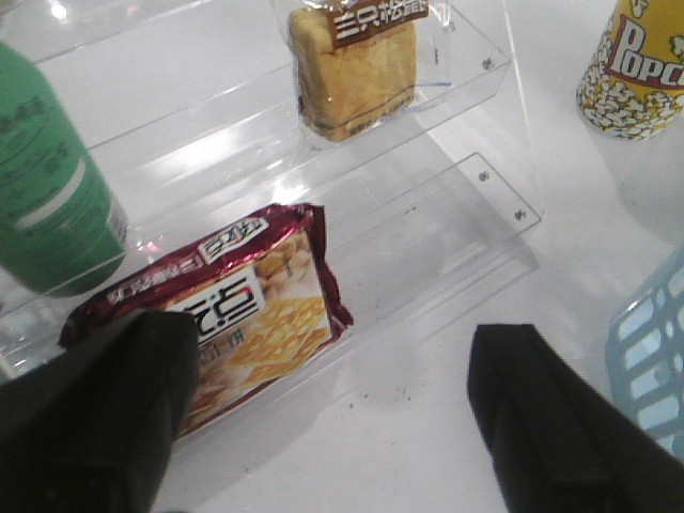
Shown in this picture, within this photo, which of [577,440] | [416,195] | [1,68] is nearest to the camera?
[577,440]

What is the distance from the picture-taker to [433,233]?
43.7 centimetres

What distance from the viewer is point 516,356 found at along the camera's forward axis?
0.097 m

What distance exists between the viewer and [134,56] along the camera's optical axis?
20.84 inches

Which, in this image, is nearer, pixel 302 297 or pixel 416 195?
pixel 302 297

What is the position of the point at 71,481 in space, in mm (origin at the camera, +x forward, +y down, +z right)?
(69, 32, -36)

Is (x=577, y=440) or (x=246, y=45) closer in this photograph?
(x=577, y=440)

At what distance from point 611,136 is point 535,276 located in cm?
17.3

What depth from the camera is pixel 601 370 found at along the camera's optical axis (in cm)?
38.4

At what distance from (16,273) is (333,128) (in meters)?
0.187

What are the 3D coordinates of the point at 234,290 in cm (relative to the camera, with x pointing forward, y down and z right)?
(28.1, 3.1, -5.8)

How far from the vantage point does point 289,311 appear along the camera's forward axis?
317 mm

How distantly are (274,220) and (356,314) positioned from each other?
136 millimetres

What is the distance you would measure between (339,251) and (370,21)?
18.7 centimetres

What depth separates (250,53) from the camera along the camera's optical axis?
0.534 metres

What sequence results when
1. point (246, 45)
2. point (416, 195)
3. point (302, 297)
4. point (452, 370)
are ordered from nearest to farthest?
point (302, 297)
point (452, 370)
point (416, 195)
point (246, 45)

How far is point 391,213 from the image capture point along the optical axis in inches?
17.57

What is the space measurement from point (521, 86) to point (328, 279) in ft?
1.053

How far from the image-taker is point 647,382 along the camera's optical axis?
1.082 ft

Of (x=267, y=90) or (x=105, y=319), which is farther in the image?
(x=267, y=90)

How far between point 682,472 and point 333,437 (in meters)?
0.308

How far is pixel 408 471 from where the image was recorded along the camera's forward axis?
1.134ft

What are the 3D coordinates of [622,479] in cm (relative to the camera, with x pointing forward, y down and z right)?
(6.9, 3.2, 3.7)
